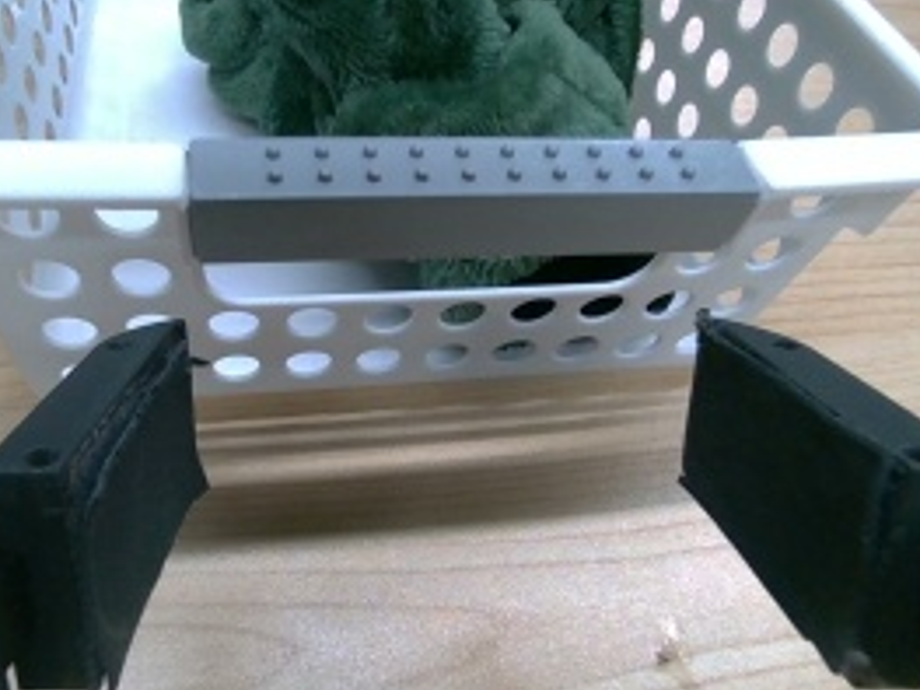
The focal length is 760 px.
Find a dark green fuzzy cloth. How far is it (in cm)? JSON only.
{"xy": [393, 19], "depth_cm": 14.0}
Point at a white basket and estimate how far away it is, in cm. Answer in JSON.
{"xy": [15, 106], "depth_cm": 16.3}
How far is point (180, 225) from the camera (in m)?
0.11
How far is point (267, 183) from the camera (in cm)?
9.8
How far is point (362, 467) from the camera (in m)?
0.16
